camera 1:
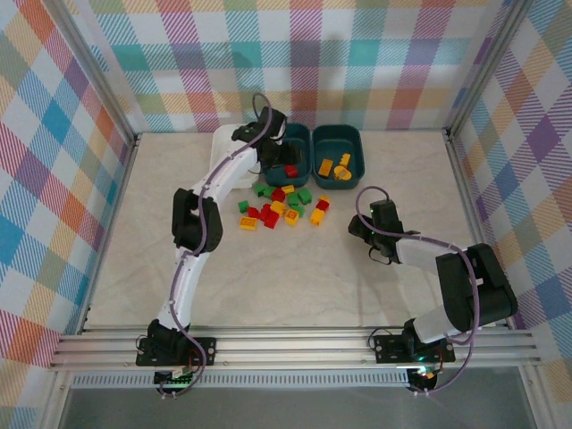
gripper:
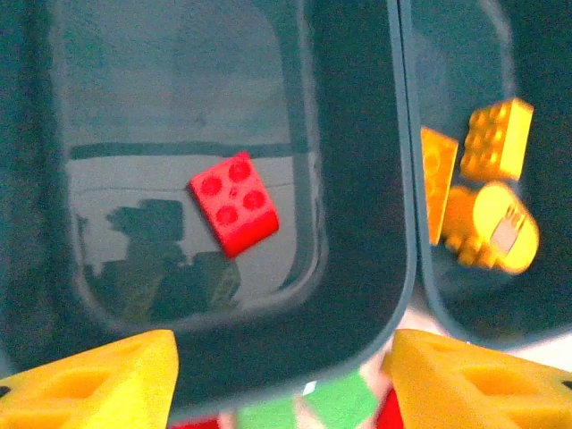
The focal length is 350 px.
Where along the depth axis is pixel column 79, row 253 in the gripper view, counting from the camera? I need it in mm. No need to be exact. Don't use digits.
one hundred sixty-seven millimetres

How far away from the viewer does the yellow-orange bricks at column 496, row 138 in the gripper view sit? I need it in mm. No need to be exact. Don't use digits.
two hundred twenty-seven millimetres

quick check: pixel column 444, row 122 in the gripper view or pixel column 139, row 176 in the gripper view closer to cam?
pixel column 139, row 176 in the gripper view

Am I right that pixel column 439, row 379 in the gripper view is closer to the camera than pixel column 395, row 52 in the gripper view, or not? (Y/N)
Y

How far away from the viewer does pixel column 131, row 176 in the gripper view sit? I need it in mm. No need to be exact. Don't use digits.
one hundred seventy-seven millimetres

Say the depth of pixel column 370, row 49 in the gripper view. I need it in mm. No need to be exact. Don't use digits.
one hundred sixty-eight millimetres

